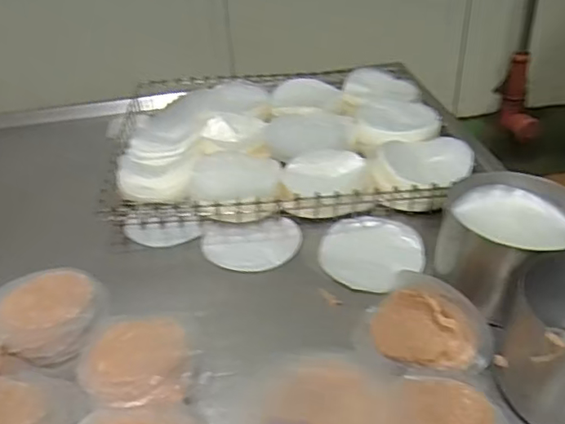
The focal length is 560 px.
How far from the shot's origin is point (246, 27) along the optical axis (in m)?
2.449

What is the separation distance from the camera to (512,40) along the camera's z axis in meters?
2.079

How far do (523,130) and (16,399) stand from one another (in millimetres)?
2089

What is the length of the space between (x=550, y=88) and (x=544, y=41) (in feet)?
0.658

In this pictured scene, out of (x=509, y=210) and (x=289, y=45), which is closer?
(x=509, y=210)

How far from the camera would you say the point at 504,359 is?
507 mm

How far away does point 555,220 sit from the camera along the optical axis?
24.01 inches

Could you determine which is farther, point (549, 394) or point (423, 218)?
point (423, 218)

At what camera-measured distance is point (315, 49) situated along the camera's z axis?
2520 mm

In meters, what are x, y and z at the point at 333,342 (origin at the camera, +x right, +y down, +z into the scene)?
(0.053, 0.136, 0.583)

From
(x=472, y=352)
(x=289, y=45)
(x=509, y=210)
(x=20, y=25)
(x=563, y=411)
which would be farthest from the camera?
(x=289, y=45)

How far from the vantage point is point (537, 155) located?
7.684 ft

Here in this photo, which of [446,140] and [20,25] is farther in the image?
[20,25]

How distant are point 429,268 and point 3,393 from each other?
0.450 m

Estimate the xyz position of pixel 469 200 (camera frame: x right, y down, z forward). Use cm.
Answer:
(21.4, -1.4, 64.4)

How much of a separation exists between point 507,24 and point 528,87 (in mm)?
285

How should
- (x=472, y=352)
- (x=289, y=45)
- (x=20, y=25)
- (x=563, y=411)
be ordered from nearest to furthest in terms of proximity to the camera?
(x=563, y=411) → (x=472, y=352) → (x=20, y=25) → (x=289, y=45)

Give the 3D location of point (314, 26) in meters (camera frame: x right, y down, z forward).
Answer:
(0.143, -0.821, 2.479)

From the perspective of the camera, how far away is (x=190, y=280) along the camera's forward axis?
665mm

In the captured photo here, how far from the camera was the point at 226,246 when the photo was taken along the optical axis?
0.712 m

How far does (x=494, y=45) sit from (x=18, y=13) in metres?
1.780

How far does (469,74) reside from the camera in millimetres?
2161

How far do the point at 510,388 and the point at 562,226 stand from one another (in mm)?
201
